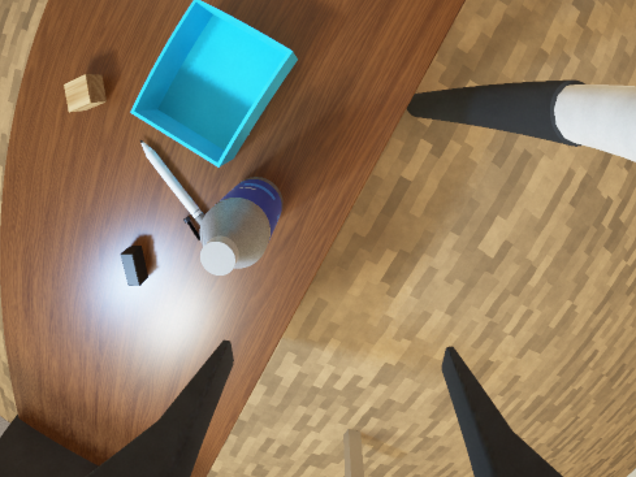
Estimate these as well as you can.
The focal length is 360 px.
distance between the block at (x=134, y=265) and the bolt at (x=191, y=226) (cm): 10
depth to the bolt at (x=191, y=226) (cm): 45
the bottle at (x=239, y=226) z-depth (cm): 31
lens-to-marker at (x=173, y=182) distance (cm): 43
